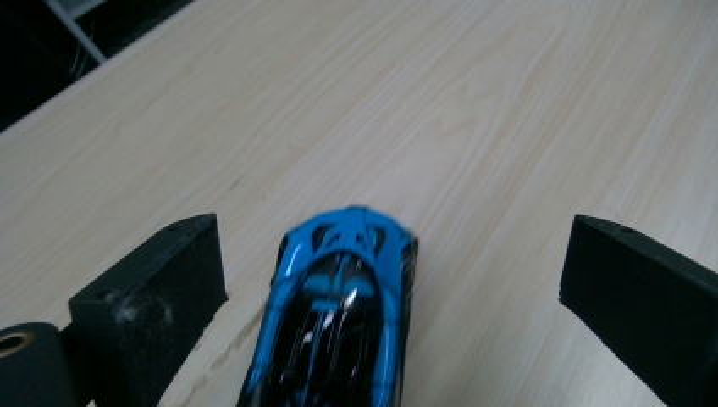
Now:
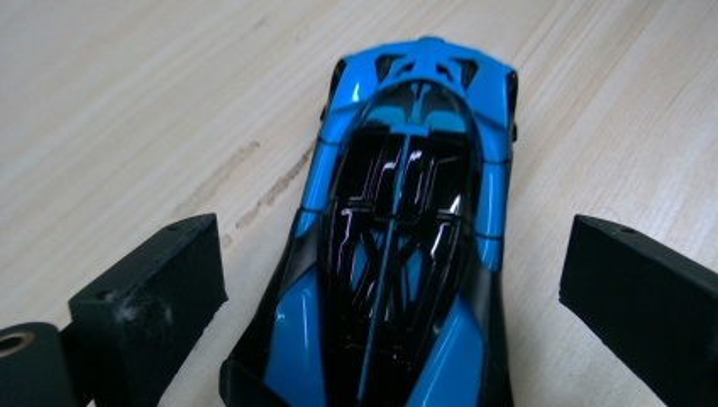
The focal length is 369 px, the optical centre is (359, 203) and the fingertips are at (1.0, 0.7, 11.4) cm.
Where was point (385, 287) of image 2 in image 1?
out of view
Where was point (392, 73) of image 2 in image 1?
[324, 243]
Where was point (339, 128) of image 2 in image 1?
[283, 294]
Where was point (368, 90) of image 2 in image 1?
[305, 260]
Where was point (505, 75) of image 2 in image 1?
[402, 248]
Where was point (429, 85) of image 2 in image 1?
[348, 256]
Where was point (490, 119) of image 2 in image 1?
[390, 285]
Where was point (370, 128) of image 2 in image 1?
[300, 300]
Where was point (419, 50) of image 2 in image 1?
[346, 219]
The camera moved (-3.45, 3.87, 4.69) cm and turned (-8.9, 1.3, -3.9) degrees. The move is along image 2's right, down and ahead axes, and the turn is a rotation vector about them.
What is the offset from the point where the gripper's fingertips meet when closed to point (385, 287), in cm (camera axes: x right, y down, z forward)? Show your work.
In image 1: out of view, so can't triangulate
Estimated depth ≈ 9.6 cm
Right of the camera = (x - centre x) * depth / focal length = (385 - 359) * 9.6 / 369 = 0.7 cm
Down from the camera = (y - centre y) * depth / focal length = (287 - 203) * 9.6 / 369 = 2.2 cm
Offset = (right, down, depth) - fingertips = (0.7, 2.2, 9.6) - (1.0, 0.7, 11.4) = (-0.3, 1.5, -1.8) cm
If I closed now, would that point be between the fingertips? yes
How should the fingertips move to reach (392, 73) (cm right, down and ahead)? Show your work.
In image 1: (324, 243)
Lens distortion: small
Without the rotation = (324, 243) rotated by (8.9, -1.3, 3.9) degrees = (315, 183)
Shift in y = 183 - 73 = 110 px
Pixels from centre = 183 - 203 = -20 px
Depth = (focal length * move down - pixels from centre * move ahead) / shift = (369 * 3.87 - (-20) * 4.69) / 110 = (1428.03 - (-93.8)) / 110 = 1521.83 / 110 = 13.8 cm
Right of the camera = (x - centre x) * depth / focal length = (392 - 359) * 13.8 / 369 = 1.2 cm
Down from the camera = (y - centre y) * depth / focal length = (73 - 203) * 13.8 / 369 = -4.9 cm
Offset = (right, down, depth) - fingertips = (1.2, -4.9, 13.8) - (1.0, 0.7, 11.4) = (0.2, -5.6, 2.4) cm
If I closed now, would that point be between the fingertips? no
